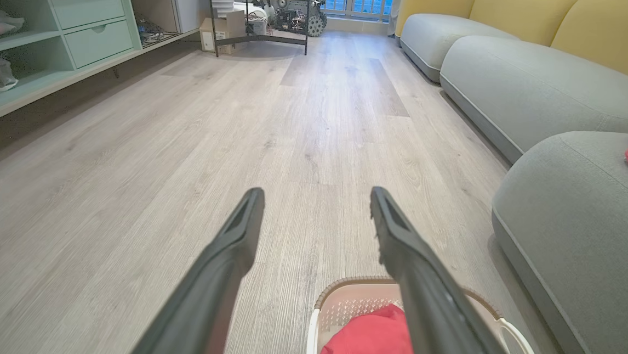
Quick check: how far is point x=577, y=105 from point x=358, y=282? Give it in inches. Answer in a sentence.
Going straight from point x=577, y=105 to point x=358, y=282 covers 33.2 inches.
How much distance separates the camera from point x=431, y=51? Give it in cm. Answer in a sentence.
Point x=431, y=51 appears at a camera distance of 173.6 centimetres.
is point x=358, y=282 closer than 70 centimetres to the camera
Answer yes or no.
yes
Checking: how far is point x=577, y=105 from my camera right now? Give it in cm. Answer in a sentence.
Point x=577, y=105 lies at roughly 71.7 centimetres from the camera.
